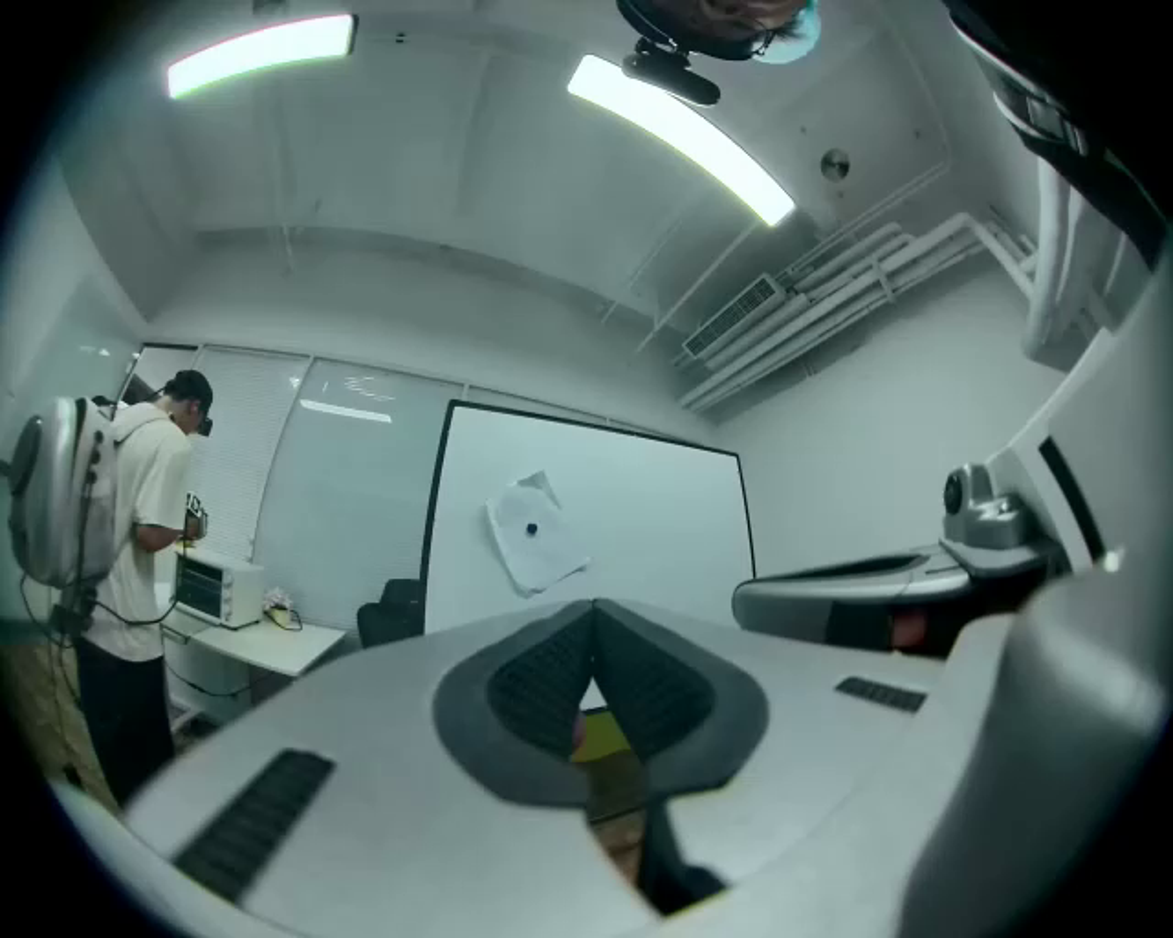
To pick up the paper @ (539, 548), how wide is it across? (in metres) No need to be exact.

Roughly 0.20 metres

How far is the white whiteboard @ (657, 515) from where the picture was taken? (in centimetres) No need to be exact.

Roughly 92 centimetres

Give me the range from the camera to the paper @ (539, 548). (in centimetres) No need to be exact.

Roughly 73 centimetres

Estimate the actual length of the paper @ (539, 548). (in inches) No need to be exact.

Roughly 12 inches

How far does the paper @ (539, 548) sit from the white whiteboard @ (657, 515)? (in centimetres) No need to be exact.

Roughly 41 centimetres

